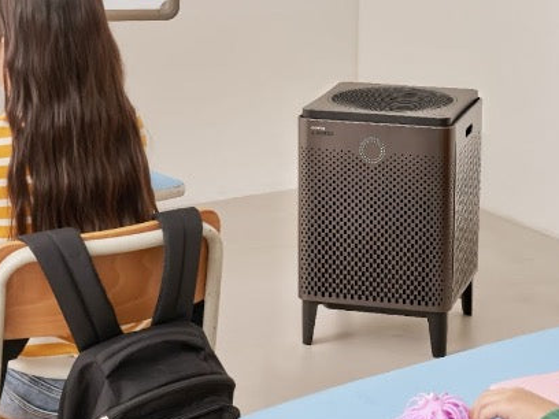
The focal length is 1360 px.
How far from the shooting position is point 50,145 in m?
2.23

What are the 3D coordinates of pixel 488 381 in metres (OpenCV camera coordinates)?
(0.26, 0.22, 1.72)

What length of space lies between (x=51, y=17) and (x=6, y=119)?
0.19 metres

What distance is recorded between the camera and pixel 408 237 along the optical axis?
11.9 feet

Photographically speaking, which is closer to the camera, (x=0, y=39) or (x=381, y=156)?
(x=0, y=39)

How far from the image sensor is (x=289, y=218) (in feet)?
16.9

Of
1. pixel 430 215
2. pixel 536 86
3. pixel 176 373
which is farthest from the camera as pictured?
pixel 536 86

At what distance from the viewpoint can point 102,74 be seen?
2287 mm

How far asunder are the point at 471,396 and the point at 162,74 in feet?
11.9

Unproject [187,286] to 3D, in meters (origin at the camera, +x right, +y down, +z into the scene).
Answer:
(-0.14, 0.12, 2.07)

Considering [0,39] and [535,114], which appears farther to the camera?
[535,114]

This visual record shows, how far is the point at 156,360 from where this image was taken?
200cm

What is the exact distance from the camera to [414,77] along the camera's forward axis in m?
5.36

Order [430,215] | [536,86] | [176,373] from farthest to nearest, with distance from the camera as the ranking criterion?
[536,86] → [430,215] → [176,373]

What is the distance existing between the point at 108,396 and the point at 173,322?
0.59 ft

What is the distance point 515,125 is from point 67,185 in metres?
2.96

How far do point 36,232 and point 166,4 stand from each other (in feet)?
8.07

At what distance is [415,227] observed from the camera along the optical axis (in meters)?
3.61

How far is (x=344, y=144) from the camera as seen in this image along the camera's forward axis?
3.62 meters

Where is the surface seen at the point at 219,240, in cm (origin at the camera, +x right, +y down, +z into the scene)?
(-9, 5, 213)

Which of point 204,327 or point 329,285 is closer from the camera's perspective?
point 204,327

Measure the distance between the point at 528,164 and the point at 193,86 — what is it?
1.32m

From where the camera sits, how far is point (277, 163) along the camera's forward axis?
5538 mm
